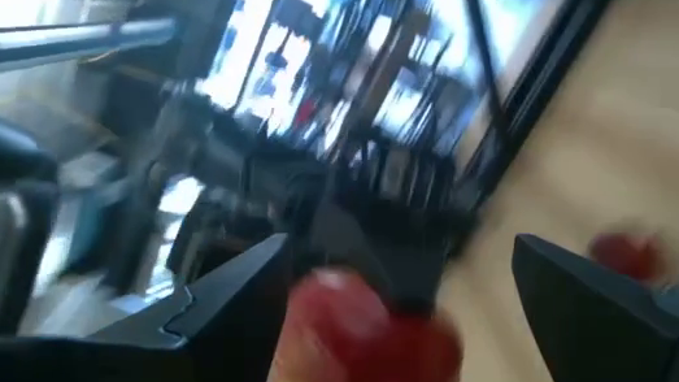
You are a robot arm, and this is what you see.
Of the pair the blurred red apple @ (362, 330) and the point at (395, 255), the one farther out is the point at (395, 255).
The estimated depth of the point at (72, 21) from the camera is 264cm.
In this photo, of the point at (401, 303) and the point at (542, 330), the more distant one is the point at (401, 303).
